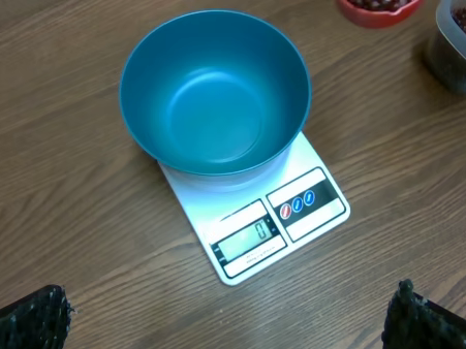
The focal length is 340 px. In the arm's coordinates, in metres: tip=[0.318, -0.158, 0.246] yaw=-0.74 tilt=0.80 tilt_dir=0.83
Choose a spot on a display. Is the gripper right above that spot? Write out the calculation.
Display: at (247, 236)
Spot straight below the gripper: (229, 307)
Error right in the image ≈ 0.016 m
Error up in the image ≈ 0.066 m
Image right, in the arm's axes = (cos(yaw), sin(yaw)) = (cos(-0.74), sin(-0.74)) = (0.738, -0.674)
Image up, in the arm's axes = (-sin(yaw), cos(yaw)) = (0.674, 0.738)
Move = error right × image right + error up × image up = 0.016 × (0.738, -0.674) + 0.066 × (0.674, 0.738) = (0.056, 0.038) m
Target = tip + move = (0.318, -0.158) + (0.056, 0.038) = (0.374, -0.120) m
Distance to move = √(0.056² + 0.038²) = 0.068 m
Lined up (within 0.02 m)? 0.068 ≥ 0.02, so no
